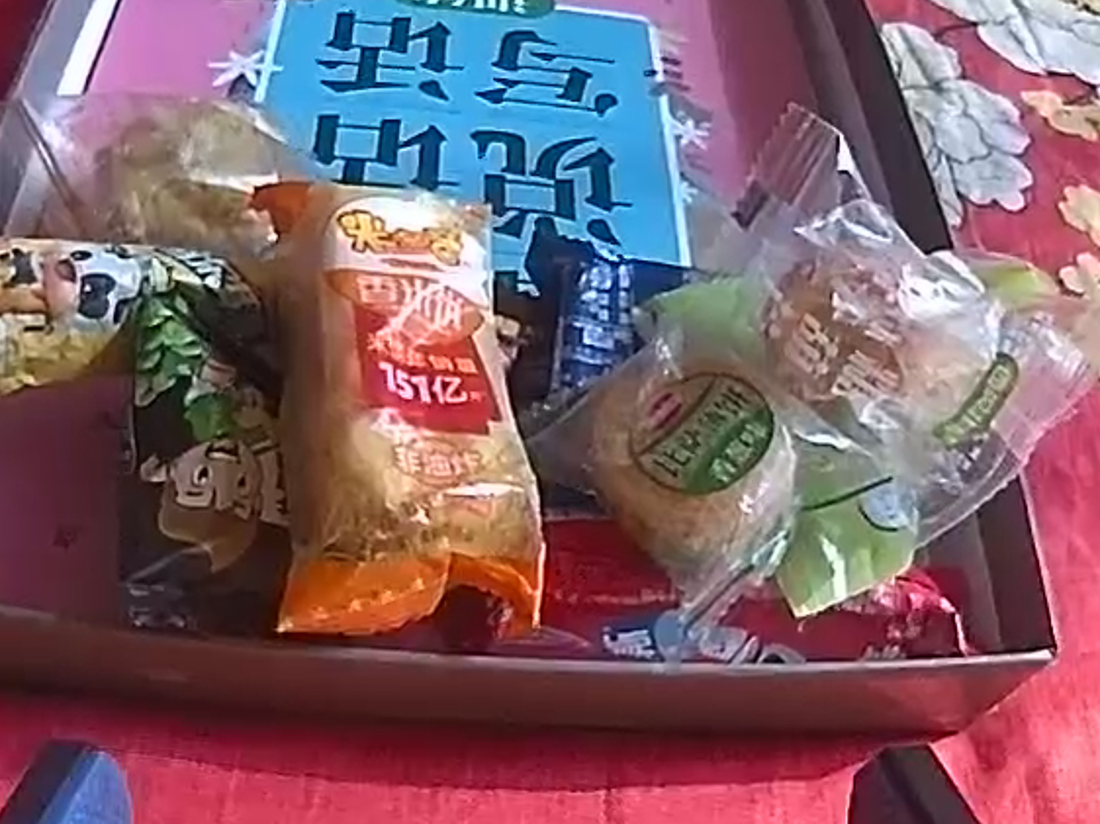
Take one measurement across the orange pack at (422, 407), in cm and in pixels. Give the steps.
Real span ≈ 3.8 cm
Edge pixels: (284, 414), (509, 404)
Apparent span = √((509 − 284)² + (414 − 404)²) = 225 px
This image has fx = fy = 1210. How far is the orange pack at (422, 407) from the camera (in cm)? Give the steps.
Distance from the camera = focal length × real span ÷ apparent span = 1210 × 3.8 ÷ 225 = 20.4 cm
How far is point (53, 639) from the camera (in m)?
0.197
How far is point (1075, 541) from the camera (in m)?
0.267
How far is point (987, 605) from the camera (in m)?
0.234
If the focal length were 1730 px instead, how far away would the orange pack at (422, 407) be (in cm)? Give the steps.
Distance from the camera = focal length × real span ÷ apparent span = 1730 × 3.8 ÷ 225 = 29.2 cm
